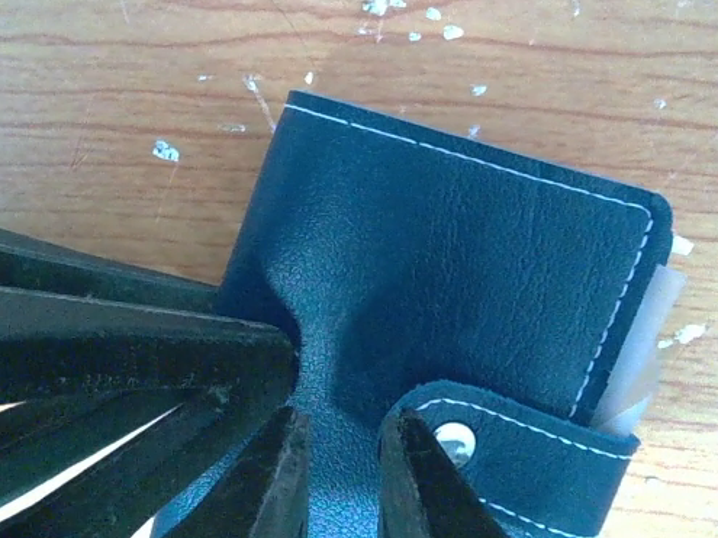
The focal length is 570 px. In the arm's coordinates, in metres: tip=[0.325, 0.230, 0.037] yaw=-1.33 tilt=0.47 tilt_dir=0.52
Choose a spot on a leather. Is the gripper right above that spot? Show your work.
Leather: pixel (418, 255)
Spot straight below the gripper: (358, 410)
Error right in the picture ≈ 0.011 m
Error up in the picture ≈ 0.029 m
Picture right, in the arm's axes = (cos(yaw), sin(yaw)) = (cos(-1.33), sin(-1.33)) = (0.238, -0.971)
Picture up, in the arm's axes = (-sin(yaw), cos(yaw)) = (0.971, 0.238)
Move = error right × picture right + error up × picture up = 0.011 × (0.238, -0.971) + 0.029 × (0.971, 0.238) = (0.031, -0.004) m
Target = tip + move = (0.325, 0.230) + (0.031, -0.004) = (0.356, 0.226) m
Distance to move = √(0.031² + (-0.004)²) = 0.031 m
Lined up (within 0.02 m)? 0.031 ≥ 0.02, so no
